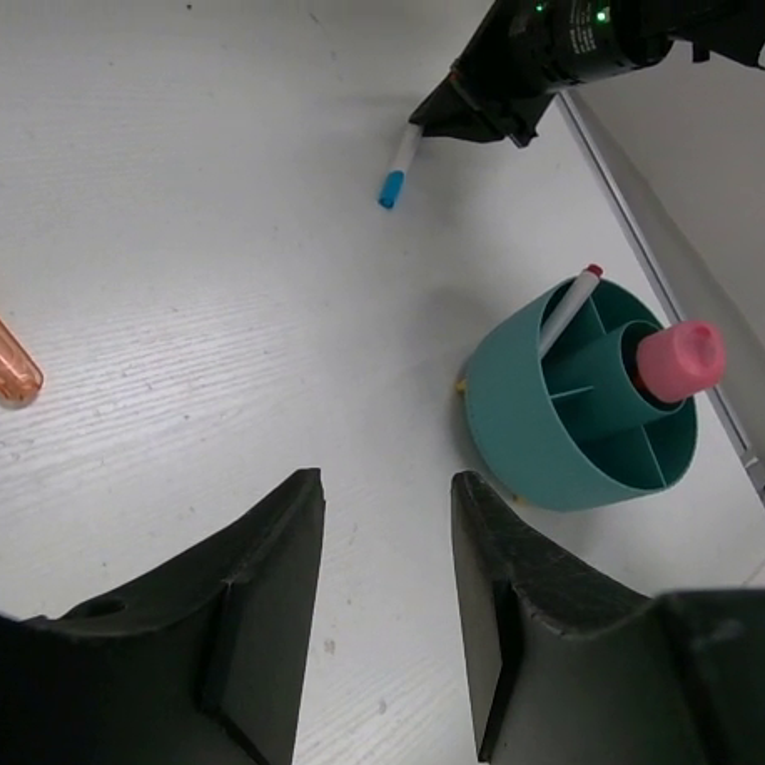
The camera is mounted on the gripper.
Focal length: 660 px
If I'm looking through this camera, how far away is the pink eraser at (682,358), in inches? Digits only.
14.4

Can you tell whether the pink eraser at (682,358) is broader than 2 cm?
yes

